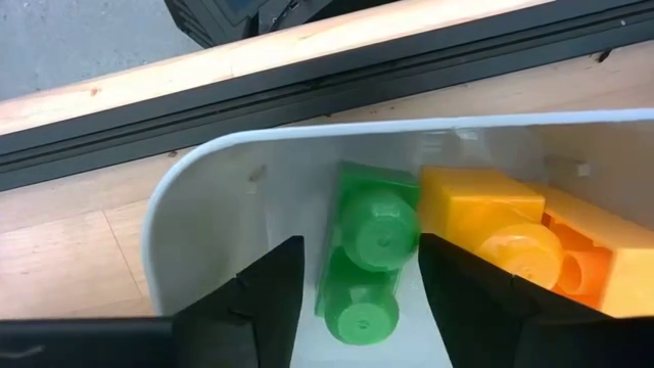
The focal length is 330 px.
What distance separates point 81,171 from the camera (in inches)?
5.01

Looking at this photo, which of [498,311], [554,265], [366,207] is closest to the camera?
[498,311]

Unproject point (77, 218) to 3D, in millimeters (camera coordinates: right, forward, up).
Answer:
(-114, 148, -14)

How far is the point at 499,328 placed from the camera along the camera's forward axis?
0.06 meters

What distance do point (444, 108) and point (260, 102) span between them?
7.2 cm

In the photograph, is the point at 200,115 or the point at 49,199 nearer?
the point at 200,115

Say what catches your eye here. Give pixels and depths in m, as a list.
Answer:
- green block (367, 268): 0.110 m
- yellow block (489, 225): 0.095 m

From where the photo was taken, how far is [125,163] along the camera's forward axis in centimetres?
14.0

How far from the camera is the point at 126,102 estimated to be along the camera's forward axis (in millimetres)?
125

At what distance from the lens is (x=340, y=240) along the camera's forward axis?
0.382 feet

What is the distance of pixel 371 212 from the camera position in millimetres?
104

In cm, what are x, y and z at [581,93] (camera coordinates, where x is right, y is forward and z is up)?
(10.0, 13.0, 3.7)

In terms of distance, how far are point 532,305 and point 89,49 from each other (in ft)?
3.56

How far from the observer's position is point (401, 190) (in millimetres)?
119

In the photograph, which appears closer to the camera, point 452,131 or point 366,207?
point 366,207

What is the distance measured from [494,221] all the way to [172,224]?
0.282ft

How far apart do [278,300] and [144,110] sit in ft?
0.29

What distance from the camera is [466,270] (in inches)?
3.00
